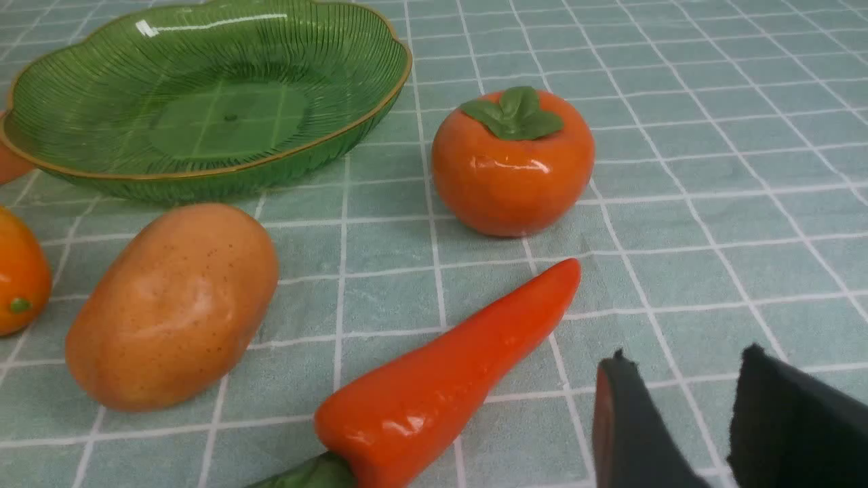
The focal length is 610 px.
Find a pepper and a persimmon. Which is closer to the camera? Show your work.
Pepper: pixel (447, 372), depth: about 23.1 cm
Persimmon: pixel (512, 167), depth: about 28.6 cm
Compare the depths: 23.1 < 28.6
Closer: pepper
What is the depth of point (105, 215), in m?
0.354
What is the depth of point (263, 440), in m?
0.247
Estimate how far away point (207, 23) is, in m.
0.468
